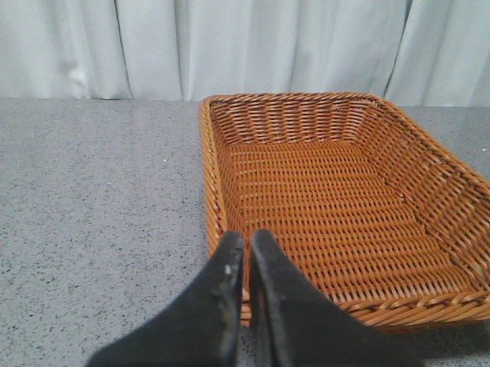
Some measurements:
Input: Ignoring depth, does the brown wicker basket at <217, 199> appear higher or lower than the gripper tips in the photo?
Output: Higher
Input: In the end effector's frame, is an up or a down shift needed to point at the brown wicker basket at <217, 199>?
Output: Down
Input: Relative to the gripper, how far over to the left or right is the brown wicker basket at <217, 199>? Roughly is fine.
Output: Left by 0.02 m
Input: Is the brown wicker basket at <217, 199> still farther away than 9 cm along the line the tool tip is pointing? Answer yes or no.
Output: Yes
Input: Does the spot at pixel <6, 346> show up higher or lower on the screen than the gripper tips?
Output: Lower
